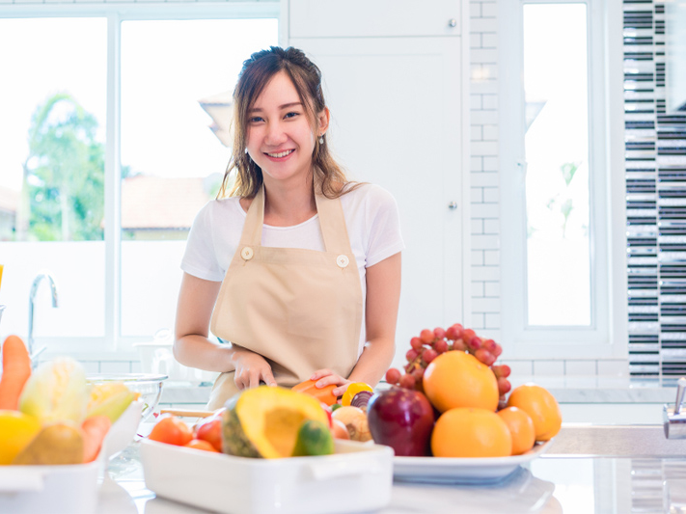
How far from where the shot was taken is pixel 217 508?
657 millimetres

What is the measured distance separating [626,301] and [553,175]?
0.65m

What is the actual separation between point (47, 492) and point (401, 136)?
226 centimetres

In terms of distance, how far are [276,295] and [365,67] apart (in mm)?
1453

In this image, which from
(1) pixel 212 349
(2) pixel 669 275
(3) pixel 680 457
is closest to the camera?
(3) pixel 680 457

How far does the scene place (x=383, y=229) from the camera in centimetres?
164

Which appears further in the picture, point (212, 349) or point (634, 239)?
point (634, 239)

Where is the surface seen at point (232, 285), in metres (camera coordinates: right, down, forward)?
(-0.24, 0.06, 1.53)

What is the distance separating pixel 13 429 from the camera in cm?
60

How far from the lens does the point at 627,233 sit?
3.17 meters

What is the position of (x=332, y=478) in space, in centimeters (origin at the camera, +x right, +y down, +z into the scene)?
(-1, 20, 64)

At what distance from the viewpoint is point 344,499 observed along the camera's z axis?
0.65 meters

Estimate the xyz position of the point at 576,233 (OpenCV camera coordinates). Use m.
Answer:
(1.07, -0.11, 3.29)

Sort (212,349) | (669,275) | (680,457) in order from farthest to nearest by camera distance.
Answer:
(669,275) → (212,349) → (680,457)

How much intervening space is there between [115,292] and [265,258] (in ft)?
6.54

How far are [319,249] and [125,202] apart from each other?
2036mm

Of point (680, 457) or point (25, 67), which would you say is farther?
point (25, 67)

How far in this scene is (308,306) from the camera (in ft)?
4.99

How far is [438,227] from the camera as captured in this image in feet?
8.80

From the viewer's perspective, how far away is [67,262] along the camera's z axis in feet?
11.0

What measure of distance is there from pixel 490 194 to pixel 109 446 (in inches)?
104

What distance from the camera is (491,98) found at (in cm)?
321
